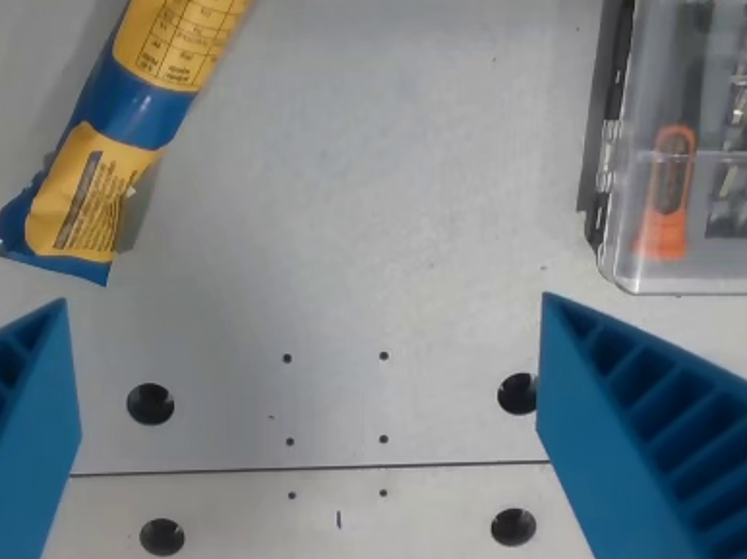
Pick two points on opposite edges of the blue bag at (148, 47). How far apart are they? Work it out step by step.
Physical size ≈ 3.1 cm
Endpoints: (115, 30), (208, 79)
Size in the image = √((208 − 115)² + (79 − 30)²) = 105 px
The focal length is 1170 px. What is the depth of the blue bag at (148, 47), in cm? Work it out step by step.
Depth = focal length × physical size / size in the image = 1170 × 3.1 / 105 = 34.5 cm
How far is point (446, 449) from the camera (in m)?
0.459
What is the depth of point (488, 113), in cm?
40.0
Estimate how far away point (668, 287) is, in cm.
40.5
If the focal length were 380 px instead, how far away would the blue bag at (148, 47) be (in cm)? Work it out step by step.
Depth = focal length × physical size / size in the image = 380 × 3.1 / 105 = 11.2 cm
